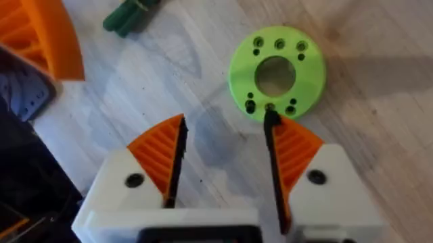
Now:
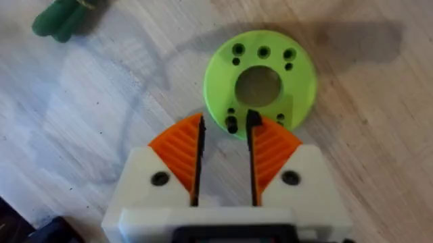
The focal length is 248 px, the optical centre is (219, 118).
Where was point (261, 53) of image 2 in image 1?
[277, 45]
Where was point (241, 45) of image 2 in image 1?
[261, 38]
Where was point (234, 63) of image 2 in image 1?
[254, 53]
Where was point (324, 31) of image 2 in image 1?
[335, 29]
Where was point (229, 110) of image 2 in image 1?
[249, 94]
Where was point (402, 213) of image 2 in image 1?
[416, 206]
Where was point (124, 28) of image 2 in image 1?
[169, 28]
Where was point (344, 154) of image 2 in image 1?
[355, 142]
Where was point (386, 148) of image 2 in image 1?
[397, 138]
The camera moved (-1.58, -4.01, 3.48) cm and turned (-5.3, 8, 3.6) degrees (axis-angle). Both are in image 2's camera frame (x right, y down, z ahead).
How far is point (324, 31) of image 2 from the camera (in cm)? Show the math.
Same point in image 1: (335, 29)
Lens distortion: small
Without the rotation = (335, 29) rotated by (5.3, -8, -3.6) degrees = (292, 2)
Parallax in x = 292 - 324 = -32 px
Pixels from centre = 292 - 219 = 73 px
Depth = (focal length * move right - pixels from centre * move ahead) / parallax = (248 * (-1.58) - 73 * 3.48) / (-32) = (-391.84 - 254.04) / (-32) = -645.88 / (-32) = 20.2 cm
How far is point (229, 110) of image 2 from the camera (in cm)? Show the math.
Same point in image 1: (249, 94)
Lens distortion: small
Without the rotation = (249, 94) rotated by (5.3, -8, -3.6) degrees = (212, 70)
Parallax in y = 70 - 110 = -40 px
Pixels from centre = 70 - 118 = -48 px
Depth = (focal length * move down - pixels from centre * move ahead) / parallax = (248 * (-4.01) - (-48) * 3.48) / (-40) = (-994.48 - (-167.04)) / (-40) = -827.44 / (-40) = 20.7 cm
